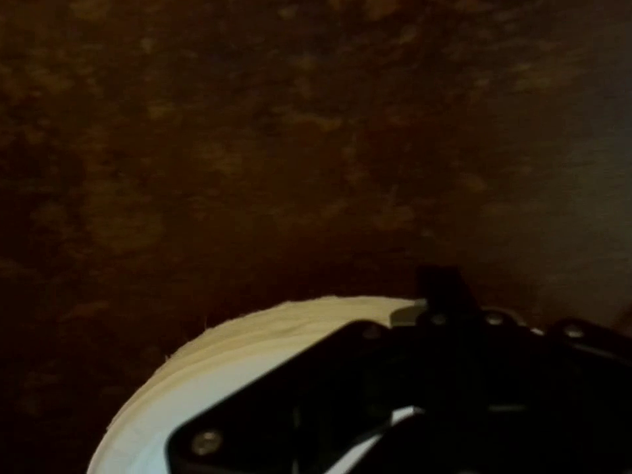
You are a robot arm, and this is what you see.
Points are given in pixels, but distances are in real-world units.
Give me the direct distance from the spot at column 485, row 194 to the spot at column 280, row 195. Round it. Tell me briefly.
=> It's about 3 inches.
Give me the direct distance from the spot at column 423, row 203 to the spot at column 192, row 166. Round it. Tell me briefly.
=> It's about 4 inches.
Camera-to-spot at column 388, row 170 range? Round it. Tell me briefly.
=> About 7 inches.
